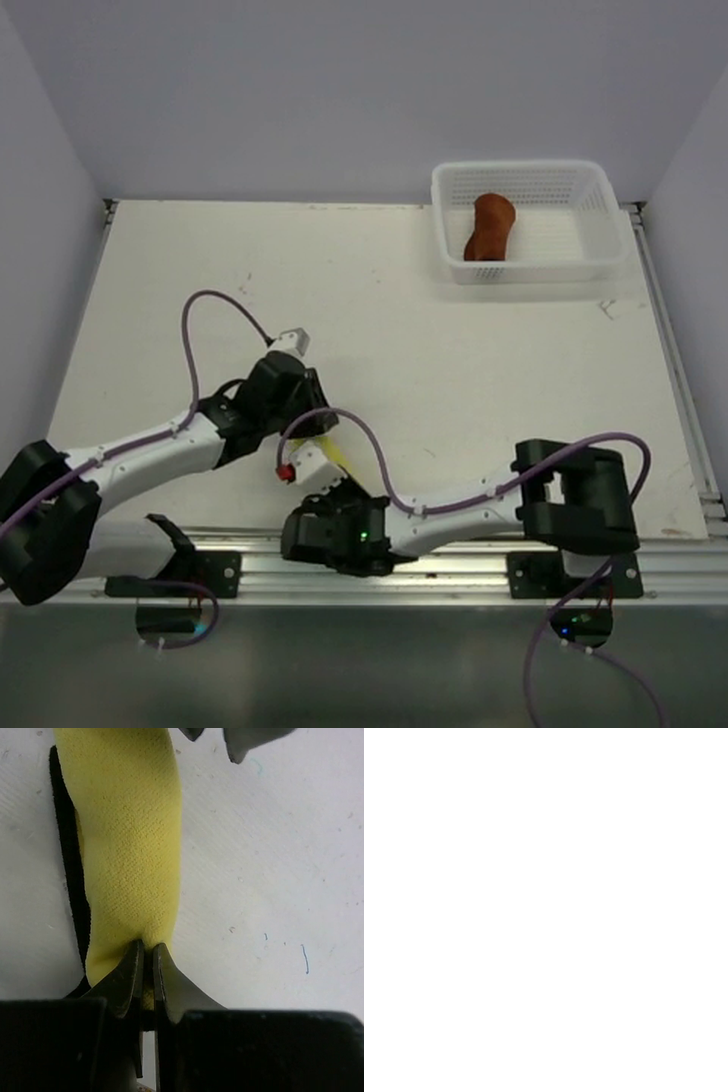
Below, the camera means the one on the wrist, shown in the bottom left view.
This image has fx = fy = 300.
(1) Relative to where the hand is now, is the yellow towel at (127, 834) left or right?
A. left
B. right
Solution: A. left
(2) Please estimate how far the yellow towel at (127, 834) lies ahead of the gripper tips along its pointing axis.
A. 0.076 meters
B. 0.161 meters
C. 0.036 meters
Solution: C. 0.036 meters
